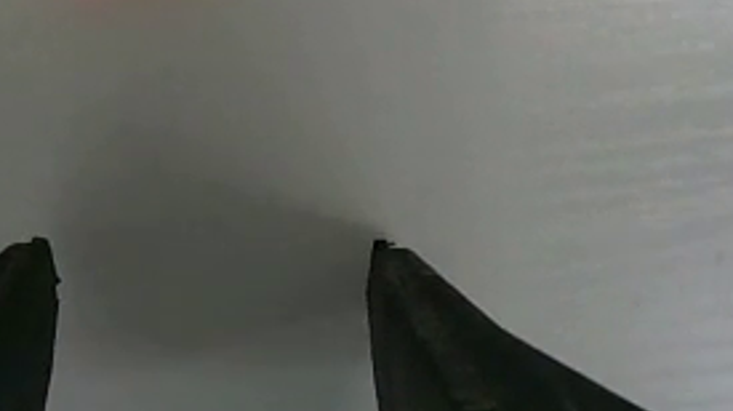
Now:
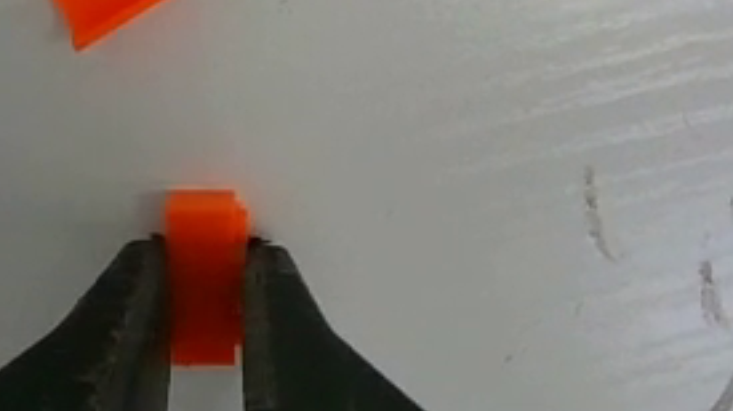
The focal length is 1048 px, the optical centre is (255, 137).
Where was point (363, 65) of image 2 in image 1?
out of view
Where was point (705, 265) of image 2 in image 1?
out of view
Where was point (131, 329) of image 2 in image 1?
on the gripper
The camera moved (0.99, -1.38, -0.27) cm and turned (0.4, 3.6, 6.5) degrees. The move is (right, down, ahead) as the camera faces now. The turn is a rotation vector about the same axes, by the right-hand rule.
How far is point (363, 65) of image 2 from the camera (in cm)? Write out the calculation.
Same point in image 1: out of view, so can't triangulate
Estimated depth: about 14.2 cm
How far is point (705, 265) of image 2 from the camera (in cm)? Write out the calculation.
Same point in image 1: out of view, so can't triangulate
Estimated depth: about 14.9 cm
